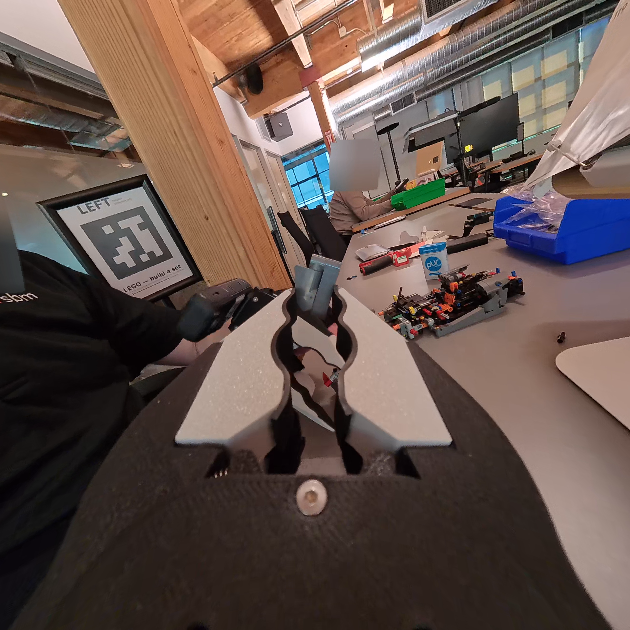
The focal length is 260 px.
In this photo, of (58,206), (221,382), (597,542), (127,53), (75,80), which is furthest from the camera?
(75,80)

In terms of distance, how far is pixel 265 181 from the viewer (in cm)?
488.7

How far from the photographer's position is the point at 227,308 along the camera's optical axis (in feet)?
0.793

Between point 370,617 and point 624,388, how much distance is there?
300 millimetres

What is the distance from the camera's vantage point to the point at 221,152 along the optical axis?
63.6 centimetres

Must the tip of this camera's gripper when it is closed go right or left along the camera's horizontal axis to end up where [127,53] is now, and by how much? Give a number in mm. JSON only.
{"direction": "left", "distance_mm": 382}

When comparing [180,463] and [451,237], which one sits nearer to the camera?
[180,463]

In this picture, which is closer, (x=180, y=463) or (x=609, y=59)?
(x=180, y=463)

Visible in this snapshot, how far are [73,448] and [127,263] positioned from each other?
2.030 feet

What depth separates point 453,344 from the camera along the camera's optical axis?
347 mm

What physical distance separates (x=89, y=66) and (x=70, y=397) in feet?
9.307

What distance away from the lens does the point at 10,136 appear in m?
1.985

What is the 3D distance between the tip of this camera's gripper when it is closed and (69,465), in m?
0.266

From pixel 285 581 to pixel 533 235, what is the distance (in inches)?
23.07

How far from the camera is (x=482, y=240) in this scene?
65.0cm

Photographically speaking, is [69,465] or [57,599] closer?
[57,599]

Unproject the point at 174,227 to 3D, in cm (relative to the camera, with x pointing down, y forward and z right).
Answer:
(-25.3, 76.7, -40.9)

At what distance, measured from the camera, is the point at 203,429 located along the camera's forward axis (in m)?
0.065

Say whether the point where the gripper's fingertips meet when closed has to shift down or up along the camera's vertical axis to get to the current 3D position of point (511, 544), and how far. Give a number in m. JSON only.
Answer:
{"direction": "down", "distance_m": 0.056}

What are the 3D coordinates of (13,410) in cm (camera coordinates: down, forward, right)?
(8.0, 22.2, -25.4)

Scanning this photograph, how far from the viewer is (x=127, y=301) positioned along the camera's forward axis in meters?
0.427

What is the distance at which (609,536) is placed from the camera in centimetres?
14.7

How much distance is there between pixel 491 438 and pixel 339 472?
210 millimetres

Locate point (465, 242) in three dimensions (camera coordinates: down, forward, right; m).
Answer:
(-0.182, 0.666, 0.379)

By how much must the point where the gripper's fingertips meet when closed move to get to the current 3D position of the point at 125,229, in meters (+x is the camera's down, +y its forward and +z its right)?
(-0.212, 0.553, -0.506)

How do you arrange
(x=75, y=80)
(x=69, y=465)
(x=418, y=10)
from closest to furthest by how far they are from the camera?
1. (x=69, y=465)
2. (x=75, y=80)
3. (x=418, y=10)

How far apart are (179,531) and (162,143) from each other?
76.7 cm
